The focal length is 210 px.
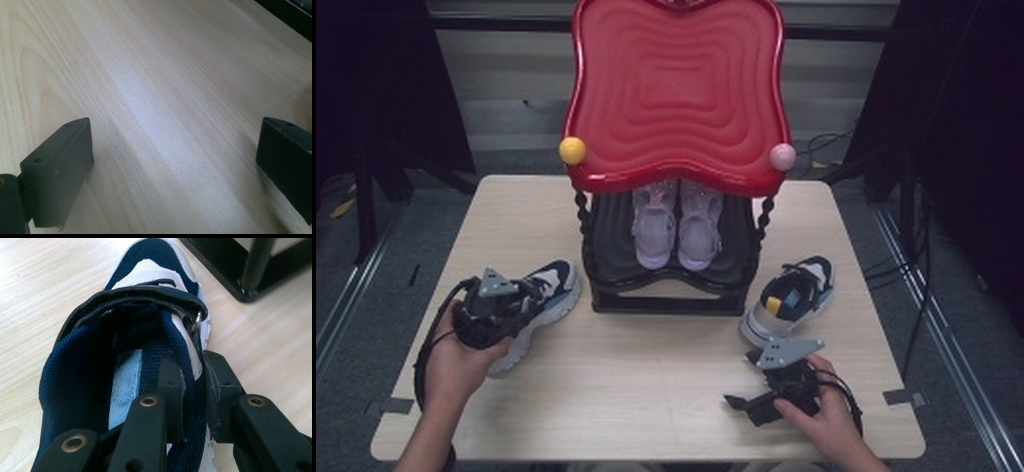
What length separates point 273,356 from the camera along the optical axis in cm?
17.0

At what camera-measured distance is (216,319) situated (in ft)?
0.627

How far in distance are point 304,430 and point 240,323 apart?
0.323 ft

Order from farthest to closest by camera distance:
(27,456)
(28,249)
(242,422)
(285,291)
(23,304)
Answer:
1. (28,249)
2. (23,304)
3. (285,291)
4. (27,456)
5. (242,422)

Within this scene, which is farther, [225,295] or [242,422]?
[225,295]

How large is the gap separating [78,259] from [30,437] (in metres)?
0.190

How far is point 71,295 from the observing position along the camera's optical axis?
8.97 inches

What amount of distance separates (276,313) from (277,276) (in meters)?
0.034

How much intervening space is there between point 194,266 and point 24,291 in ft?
0.607

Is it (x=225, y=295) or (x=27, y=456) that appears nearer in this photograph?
(x=27, y=456)

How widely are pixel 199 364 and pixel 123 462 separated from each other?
6.0cm

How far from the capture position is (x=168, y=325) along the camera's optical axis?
9.7 centimetres

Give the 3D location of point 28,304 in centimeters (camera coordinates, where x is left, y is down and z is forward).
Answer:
(13.3, -5.3, 23.1)

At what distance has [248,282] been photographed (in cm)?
17.5

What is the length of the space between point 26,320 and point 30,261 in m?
0.083

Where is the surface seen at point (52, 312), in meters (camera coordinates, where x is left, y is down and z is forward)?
(0.104, -0.043, 0.222)

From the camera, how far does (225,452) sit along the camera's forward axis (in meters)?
0.145

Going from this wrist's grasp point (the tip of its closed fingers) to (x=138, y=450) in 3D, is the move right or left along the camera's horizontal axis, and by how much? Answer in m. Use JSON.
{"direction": "left", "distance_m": 0.022}

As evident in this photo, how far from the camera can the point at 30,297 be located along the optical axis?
9.23 inches

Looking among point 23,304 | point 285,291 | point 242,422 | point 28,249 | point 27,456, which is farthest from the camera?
point 28,249

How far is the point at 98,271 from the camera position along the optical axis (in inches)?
9.27

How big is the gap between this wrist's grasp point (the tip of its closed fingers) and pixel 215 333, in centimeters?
8.6

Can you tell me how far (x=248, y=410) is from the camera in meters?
0.065

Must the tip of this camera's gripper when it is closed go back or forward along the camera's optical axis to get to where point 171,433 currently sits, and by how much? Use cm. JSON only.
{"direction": "back", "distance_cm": 3.6}

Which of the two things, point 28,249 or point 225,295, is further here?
point 28,249

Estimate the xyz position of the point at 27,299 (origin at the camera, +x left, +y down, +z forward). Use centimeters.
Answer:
(13.6, -5.9, 23.4)

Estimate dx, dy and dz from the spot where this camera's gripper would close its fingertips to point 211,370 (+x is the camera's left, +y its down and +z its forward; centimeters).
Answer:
(-0.6, -0.1, -2.4)
